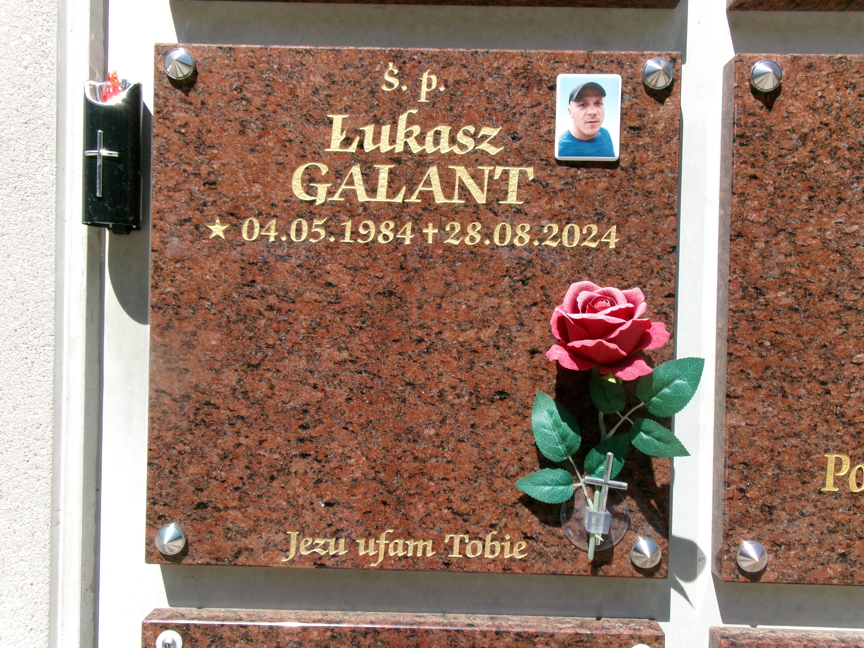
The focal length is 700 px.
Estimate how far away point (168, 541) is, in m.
0.654
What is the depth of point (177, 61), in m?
0.650
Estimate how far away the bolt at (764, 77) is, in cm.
65.0
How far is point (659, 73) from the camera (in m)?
0.643
